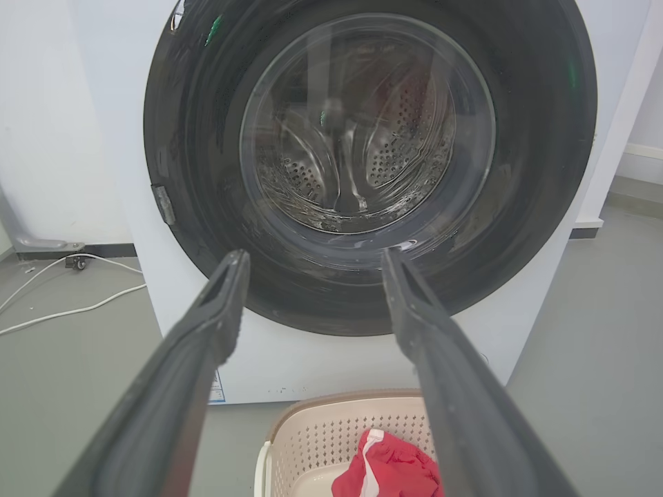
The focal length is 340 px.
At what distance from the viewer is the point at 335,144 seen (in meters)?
0.442

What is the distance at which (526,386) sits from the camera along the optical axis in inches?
27.90

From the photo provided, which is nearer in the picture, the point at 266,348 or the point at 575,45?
the point at 575,45

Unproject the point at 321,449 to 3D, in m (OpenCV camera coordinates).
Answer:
(-0.016, 0.317, 0.538)

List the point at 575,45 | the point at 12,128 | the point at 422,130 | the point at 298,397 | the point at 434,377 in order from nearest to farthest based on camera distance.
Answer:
the point at 434,377
the point at 575,45
the point at 422,130
the point at 298,397
the point at 12,128

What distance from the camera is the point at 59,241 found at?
106.5 cm

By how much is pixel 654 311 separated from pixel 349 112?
1.017 metres

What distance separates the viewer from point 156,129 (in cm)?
34.1

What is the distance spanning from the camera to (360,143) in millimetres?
445

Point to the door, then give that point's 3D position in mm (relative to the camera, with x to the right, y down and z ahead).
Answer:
[546, 152], at (243, -108, 381)

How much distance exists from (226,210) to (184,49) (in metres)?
0.178

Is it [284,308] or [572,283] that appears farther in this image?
[572,283]

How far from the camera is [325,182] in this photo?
1.539 feet

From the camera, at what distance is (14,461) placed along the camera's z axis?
56.0 centimetres

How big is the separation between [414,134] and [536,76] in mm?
147

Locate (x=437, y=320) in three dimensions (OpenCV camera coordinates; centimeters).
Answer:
(2.1, 1.5, 7.0)

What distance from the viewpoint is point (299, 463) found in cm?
52.7

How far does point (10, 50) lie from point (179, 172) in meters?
0.860
